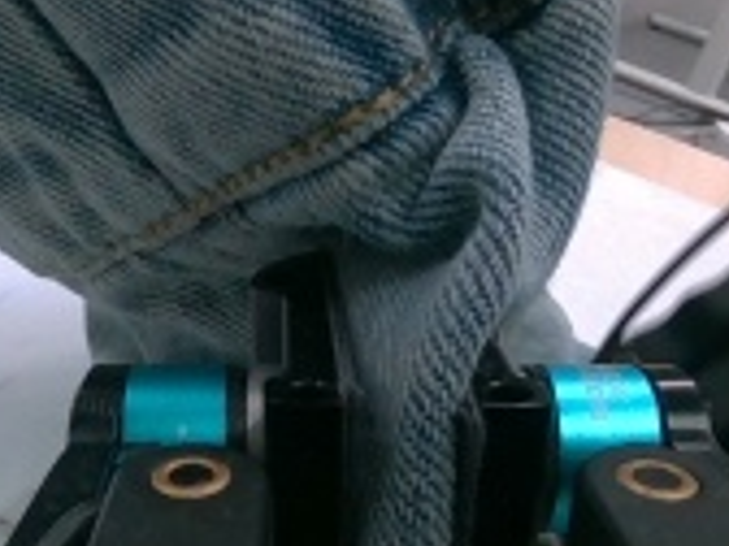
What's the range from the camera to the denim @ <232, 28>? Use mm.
108 mm.
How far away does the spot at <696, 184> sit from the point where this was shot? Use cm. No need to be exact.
44 cm.
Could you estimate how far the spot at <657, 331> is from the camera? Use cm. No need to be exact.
16 cm.
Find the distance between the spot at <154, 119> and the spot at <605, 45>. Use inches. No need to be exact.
2 in.
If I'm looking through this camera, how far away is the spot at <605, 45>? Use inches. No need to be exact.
4 in.
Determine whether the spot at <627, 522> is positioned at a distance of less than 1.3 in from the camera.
No.
